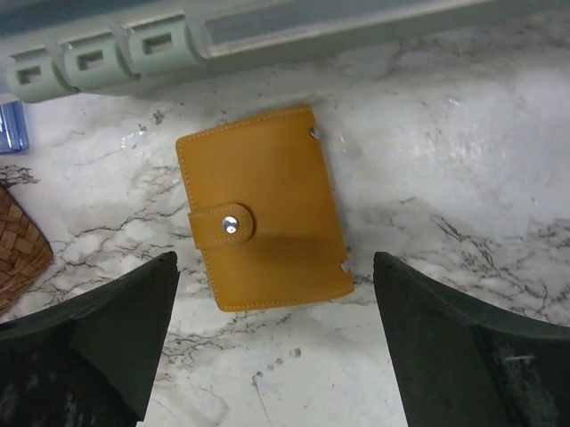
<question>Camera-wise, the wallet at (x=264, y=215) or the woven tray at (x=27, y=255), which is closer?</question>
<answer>The wallet.</answer>
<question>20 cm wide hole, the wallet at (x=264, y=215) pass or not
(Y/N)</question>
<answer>Y.</answer>
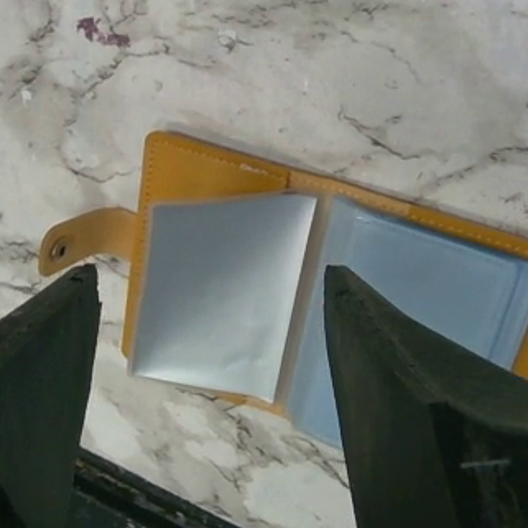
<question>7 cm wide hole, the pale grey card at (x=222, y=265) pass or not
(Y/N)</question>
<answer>Y.</answer>
